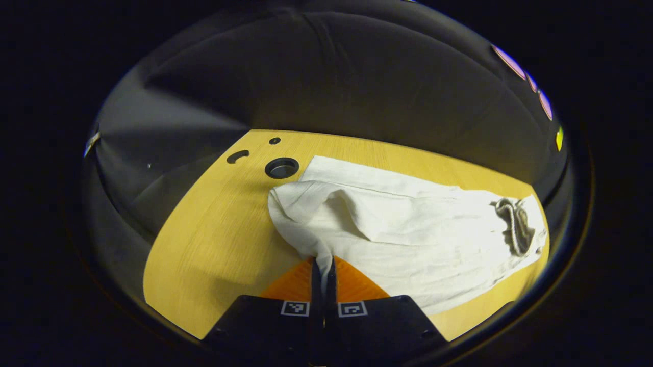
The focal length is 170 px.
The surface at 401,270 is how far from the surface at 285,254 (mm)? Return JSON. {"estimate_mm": 118}
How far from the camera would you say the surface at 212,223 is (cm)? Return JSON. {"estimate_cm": 16.0}
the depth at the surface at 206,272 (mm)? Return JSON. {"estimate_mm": 118}
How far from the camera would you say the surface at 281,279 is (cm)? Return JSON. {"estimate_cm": 9.4}
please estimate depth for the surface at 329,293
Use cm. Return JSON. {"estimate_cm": 8.0}
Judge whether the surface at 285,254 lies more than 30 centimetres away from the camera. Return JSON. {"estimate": false}
